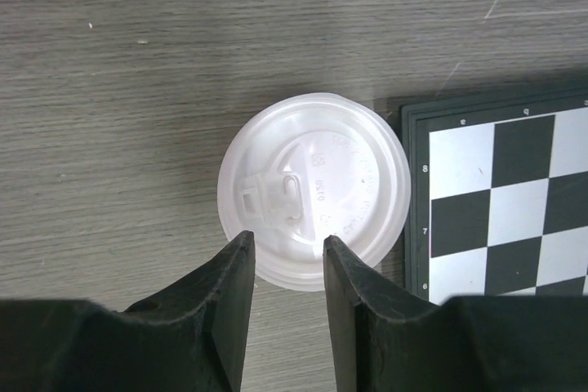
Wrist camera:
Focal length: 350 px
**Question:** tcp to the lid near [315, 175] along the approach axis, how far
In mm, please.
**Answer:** That'd be 36 mm.

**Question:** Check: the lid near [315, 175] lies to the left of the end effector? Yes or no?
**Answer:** No

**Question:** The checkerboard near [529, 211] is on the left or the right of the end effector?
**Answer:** Right for the checkerboard near [529, 211].

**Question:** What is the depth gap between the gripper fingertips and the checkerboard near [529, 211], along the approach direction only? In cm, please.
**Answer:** Estimated 4.1 cm.

